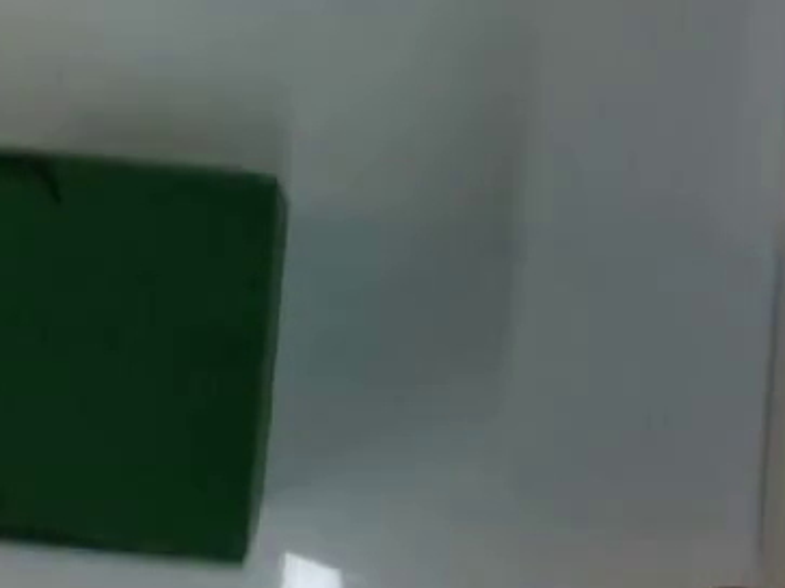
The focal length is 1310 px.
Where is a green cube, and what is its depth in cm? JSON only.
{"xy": [72, 355], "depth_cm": 17.0}
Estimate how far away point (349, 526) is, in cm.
22.0
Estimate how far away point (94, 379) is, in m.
0.170
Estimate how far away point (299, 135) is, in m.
0.221
